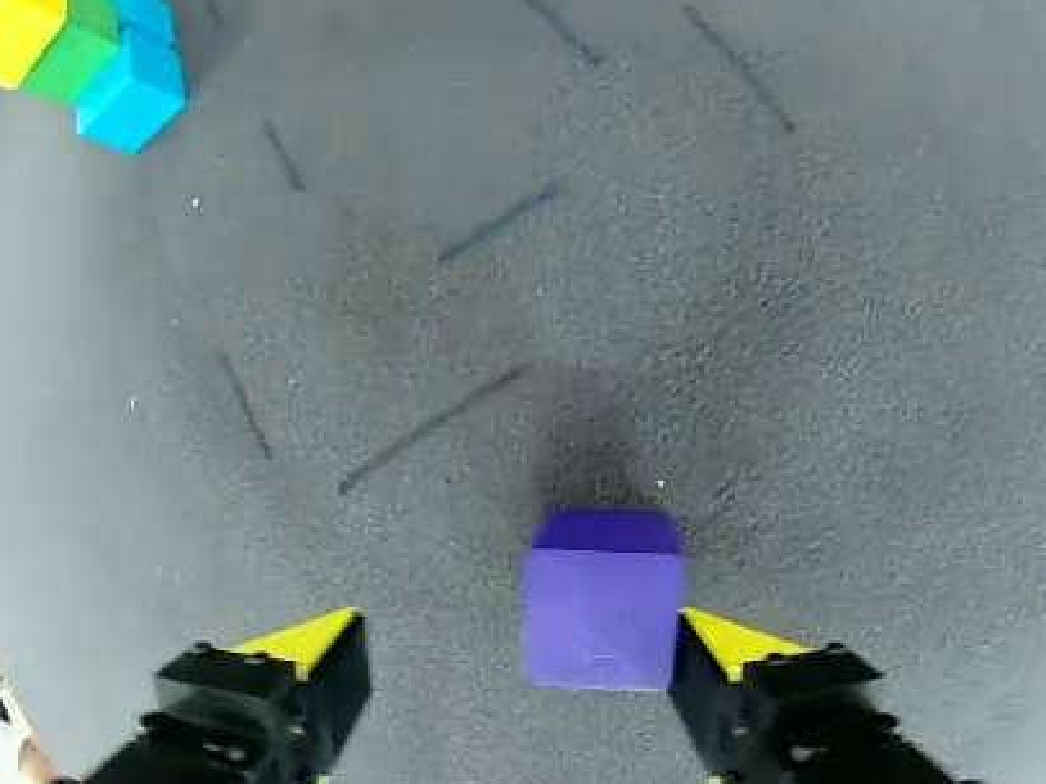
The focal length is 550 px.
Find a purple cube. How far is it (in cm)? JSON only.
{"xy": [605, 582], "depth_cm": 9.5}
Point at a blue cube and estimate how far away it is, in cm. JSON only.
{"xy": [137, 93], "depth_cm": 11.4}
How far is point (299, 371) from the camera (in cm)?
13.5
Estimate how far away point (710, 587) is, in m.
0.124
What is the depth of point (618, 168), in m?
0.117
